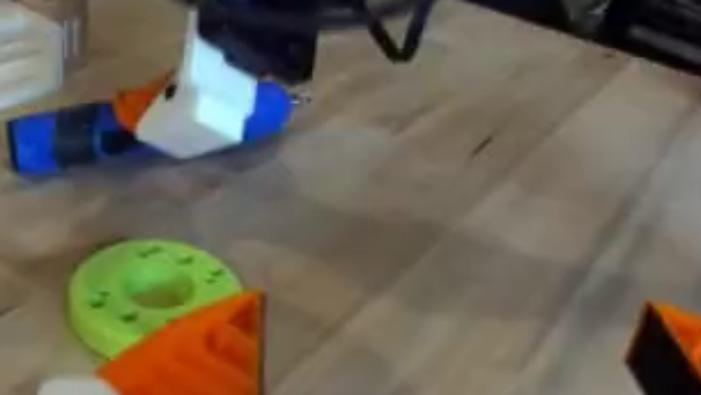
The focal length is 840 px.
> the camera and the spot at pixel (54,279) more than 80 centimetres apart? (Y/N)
N
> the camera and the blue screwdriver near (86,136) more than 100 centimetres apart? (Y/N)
N
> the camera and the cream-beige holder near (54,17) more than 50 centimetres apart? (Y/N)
Y
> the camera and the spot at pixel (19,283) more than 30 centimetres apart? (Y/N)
Y
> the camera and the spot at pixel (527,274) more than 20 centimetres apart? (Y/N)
Y
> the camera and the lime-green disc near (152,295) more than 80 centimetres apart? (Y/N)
N
